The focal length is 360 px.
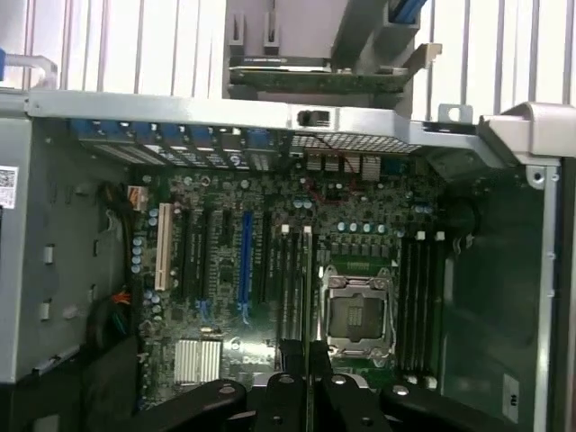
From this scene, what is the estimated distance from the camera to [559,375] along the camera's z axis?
21.8 cm

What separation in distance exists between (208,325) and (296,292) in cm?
9.6

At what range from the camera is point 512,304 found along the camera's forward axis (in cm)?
25.6

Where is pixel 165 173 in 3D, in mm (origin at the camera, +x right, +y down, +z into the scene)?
(-125, -48, 363)

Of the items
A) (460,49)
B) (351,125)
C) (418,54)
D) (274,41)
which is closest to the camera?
(351,125)

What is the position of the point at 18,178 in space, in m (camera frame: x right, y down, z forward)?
(-0.165, -0.026, 0.216)

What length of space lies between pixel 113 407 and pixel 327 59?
13.68 inches

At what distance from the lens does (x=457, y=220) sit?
348 millimetres

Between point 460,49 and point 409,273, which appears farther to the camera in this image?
point 460,49

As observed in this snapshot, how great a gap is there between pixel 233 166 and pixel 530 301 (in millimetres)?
262

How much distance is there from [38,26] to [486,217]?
490 mm

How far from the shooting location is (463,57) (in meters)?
0.395

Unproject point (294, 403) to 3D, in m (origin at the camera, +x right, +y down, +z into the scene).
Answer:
(0.002, 0.048, 0.092)

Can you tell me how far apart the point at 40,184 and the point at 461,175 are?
0.311 metres

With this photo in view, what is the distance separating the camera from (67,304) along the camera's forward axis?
26.5cm

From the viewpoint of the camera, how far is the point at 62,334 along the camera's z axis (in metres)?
0.260

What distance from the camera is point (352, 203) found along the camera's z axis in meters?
0.369

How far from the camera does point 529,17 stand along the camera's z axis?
15.69 inches

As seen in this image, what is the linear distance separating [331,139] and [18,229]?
0.709 ft

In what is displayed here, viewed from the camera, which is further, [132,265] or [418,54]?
[132,265]

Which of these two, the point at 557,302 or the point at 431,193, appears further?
the point at 431,193

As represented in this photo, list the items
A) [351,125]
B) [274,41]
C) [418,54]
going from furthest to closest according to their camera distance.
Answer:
[274,41] → [418,54] → [351,125]

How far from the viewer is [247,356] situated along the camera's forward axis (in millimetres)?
362
